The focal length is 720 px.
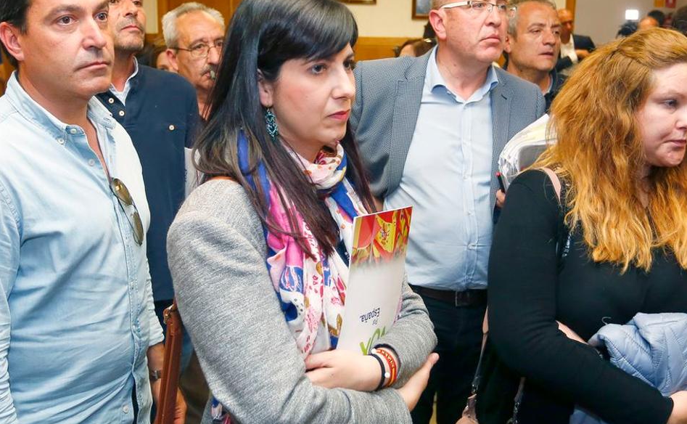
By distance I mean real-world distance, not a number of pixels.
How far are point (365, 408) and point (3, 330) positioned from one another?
2.25ft

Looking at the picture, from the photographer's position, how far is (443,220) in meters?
2.39

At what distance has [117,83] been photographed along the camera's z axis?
2527mm

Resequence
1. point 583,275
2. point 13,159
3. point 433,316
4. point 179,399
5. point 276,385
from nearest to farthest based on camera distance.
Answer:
point 276,385 < point 13,159 < point 583,275 < point 179,399 < point 433,316

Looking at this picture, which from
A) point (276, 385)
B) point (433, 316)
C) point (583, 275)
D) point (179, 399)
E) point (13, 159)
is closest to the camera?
point (276, 385)

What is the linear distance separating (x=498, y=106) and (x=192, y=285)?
65.3 inches

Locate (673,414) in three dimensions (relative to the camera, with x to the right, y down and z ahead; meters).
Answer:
(0.72, 0.44, 1.56)

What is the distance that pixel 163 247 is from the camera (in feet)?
7.86

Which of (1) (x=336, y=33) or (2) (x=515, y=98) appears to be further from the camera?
(2) (x=515, y=98)

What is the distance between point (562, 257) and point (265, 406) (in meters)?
0.87

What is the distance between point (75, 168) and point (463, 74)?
4.89 ft

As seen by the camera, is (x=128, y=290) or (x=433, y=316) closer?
(x=128, y=290)

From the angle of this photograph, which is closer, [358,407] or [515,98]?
[358,407]

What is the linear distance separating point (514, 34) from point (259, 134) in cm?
283

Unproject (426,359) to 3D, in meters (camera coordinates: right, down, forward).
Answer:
(0.17, 0.29, 1.43)

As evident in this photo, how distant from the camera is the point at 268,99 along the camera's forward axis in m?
1.31

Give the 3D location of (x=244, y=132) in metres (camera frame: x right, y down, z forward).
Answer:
(-0.18, -0.14, 1.30)

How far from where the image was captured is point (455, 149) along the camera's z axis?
8.07 feet

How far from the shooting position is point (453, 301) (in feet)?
7.87

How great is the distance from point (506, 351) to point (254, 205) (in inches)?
29.9

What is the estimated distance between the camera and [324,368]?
1230mm

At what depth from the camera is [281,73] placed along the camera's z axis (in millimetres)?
1295

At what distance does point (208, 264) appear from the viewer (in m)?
1.14
